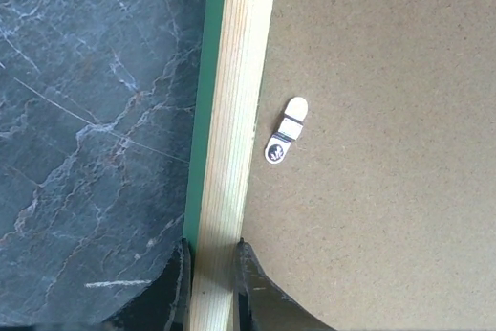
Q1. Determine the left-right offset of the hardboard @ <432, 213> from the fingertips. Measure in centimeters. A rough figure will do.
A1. Right 9 centimeters

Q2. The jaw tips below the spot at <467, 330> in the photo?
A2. No

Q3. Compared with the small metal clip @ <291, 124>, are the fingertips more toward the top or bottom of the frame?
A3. Bottom

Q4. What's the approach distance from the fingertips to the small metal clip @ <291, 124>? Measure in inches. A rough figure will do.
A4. 1 inch

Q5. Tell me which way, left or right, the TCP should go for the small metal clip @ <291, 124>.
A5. Right

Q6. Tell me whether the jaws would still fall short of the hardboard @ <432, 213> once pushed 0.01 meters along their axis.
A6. Yes

